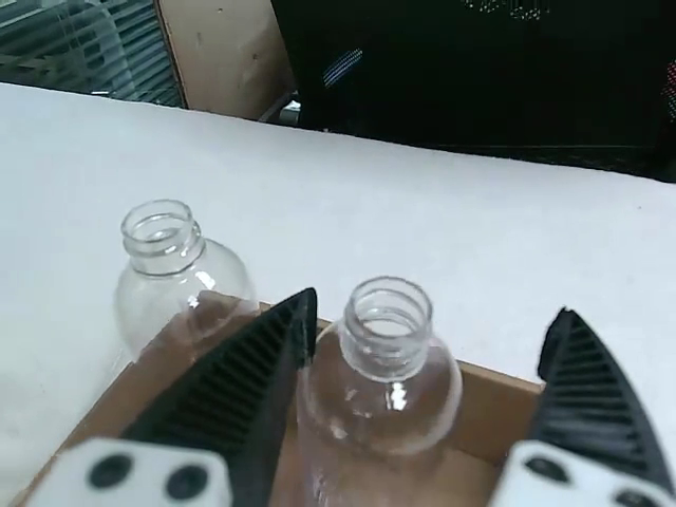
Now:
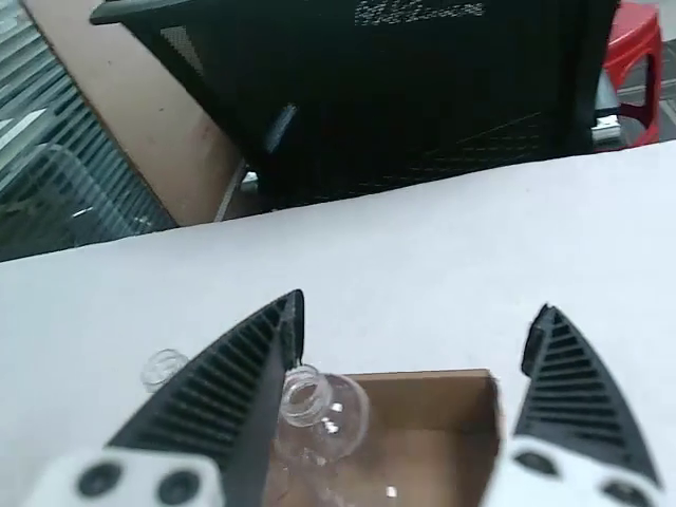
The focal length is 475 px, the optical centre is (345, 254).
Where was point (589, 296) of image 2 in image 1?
[643, 328]
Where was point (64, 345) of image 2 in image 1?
[0, 184]
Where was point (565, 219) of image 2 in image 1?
[628, 237]
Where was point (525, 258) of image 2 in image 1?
[574, 263]
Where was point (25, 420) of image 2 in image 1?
out of view
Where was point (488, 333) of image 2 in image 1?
[516, 331]
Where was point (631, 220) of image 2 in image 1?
out of view
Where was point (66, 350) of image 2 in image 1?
out of view
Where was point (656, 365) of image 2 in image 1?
out of view
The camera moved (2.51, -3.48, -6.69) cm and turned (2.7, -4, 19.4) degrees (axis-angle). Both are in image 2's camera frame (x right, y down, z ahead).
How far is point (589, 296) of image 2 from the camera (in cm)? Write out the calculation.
Match in image 1: (643, 328)
Lens distortion: small
Without the rotation = (643, 328) rotated by (-2.7, 4, -19.4) degrees = (704, 240)
Parallax in x = 704 - 589 = 115 px
Pixels from centre = 704 - 345 = 359 px
Depth = (focal length · move right - pixels from centre · move ahead) / parallax = (475 · 2.51 - 359 · (-6.69)) / 115 = (1192.25 - (-2401.71)) / 115 = 3593.96 / 115 = 31.3 cm
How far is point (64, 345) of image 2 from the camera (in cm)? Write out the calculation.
Match in image 1: (0, 184)
Lens distortion: small
Without the rotation = (0, 184) rotated by (-2.7, 4, -19.4) degrees = (48, 316)
Parallax in y = 316 - 345 = -29 px
Pixels from centre = 316 - 254 = 62 px
Depth = (focal length · move down - pixels from centre · move ahead) / parallax = (475 · (-3.48) - 62 · (-6.69)) / (-29) = (-1653 - (-414.78)) / (-29) = -1238.22 / (-29) = 42.7 cm
